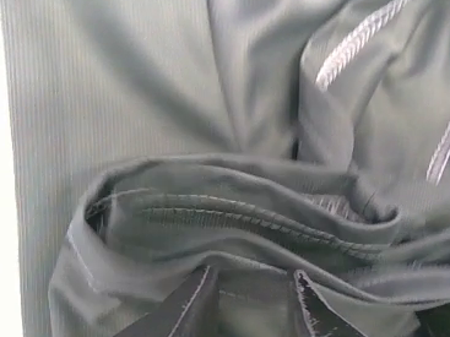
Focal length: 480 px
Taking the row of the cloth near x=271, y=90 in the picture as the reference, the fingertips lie below it.
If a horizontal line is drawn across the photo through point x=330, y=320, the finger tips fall above it.
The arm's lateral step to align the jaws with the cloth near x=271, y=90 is 0.6 cm right.
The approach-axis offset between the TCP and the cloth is 6.3 cm.
